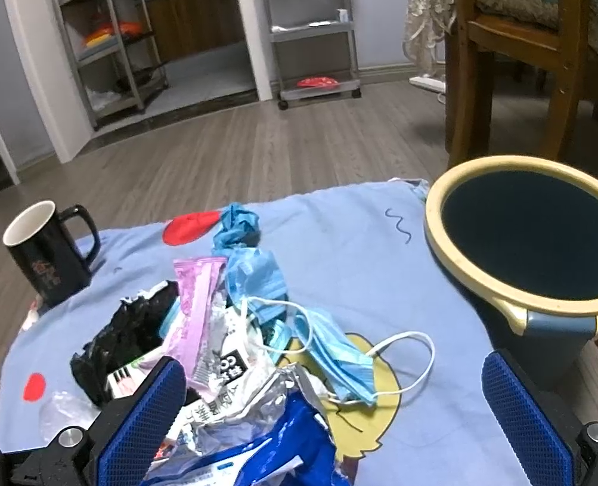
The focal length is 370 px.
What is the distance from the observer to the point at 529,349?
286 mm

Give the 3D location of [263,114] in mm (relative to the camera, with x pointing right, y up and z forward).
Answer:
(-151, 525, 1442)

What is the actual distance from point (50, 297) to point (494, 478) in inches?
19.18

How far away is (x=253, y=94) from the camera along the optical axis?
169.8 cm

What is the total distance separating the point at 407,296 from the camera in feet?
1.027

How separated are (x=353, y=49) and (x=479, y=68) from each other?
2.604 feet

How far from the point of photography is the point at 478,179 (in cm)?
41.3

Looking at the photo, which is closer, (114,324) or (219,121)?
(114,324)

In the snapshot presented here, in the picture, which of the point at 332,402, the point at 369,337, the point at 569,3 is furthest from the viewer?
the point at 569,3

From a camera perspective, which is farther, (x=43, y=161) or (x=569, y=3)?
(x=43, y=161)

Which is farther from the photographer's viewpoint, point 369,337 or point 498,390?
point 369,337

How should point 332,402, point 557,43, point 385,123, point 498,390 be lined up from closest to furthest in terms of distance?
point 498,390 → point 332,402 → point 557,43 → point 385,123

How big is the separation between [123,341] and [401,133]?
104.4 centimetres

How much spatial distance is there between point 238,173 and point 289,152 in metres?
0.173

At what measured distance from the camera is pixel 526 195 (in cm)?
42.1

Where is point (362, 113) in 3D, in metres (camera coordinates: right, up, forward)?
(0.226, 0.476, 1.275)

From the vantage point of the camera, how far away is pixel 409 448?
0.700 ft

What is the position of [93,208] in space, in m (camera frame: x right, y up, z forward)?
(-0.720, 0.124, 1.136)

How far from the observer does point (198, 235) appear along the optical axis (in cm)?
44.4

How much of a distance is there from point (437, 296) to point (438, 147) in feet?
2.670

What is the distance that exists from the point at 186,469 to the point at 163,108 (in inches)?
81.11

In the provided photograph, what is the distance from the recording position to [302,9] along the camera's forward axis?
1299mm

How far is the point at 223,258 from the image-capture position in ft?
1.005
